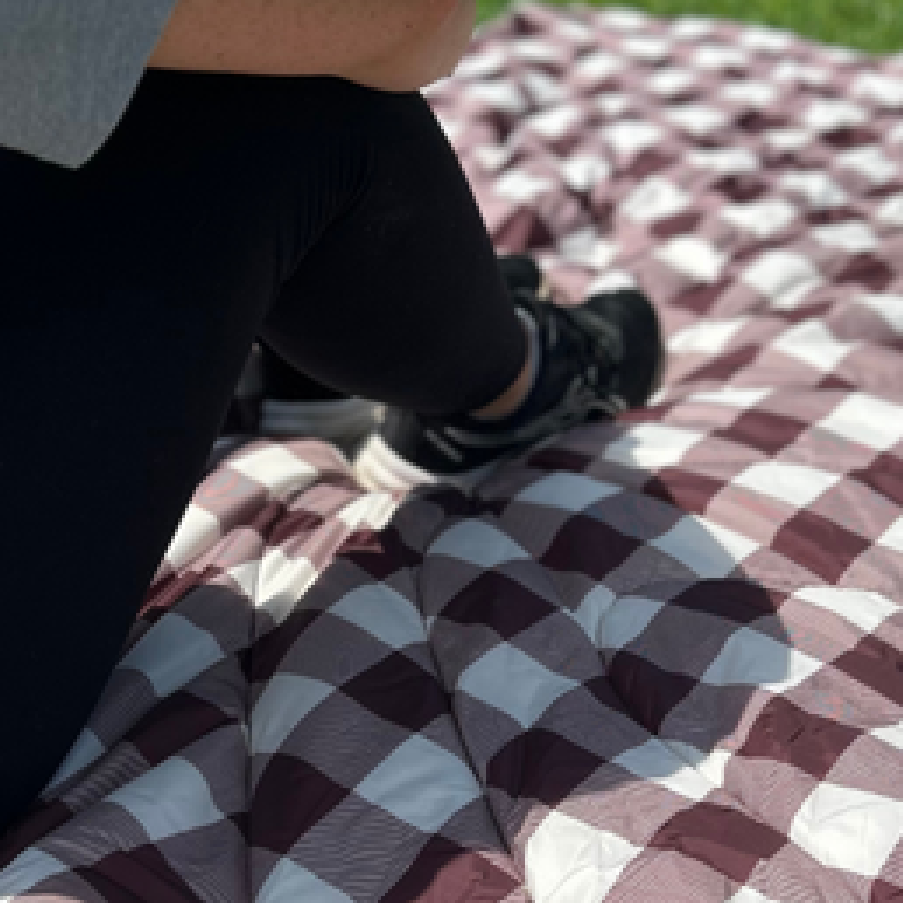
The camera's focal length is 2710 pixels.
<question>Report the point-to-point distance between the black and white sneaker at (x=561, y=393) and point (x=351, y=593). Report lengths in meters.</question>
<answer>0.25 metres</answer>
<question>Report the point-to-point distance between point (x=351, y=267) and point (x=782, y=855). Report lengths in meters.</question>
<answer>0.41 metres</answer>
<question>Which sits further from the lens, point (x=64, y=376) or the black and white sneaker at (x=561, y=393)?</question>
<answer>the black and white sneaker at (x=561, y=393)</answer>
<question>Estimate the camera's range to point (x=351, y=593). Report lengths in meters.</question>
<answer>1.61 metres</answer>
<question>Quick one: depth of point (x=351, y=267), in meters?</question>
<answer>1.51 metres</answer>
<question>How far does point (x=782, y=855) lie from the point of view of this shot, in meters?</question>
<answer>1.40 metres</answer>
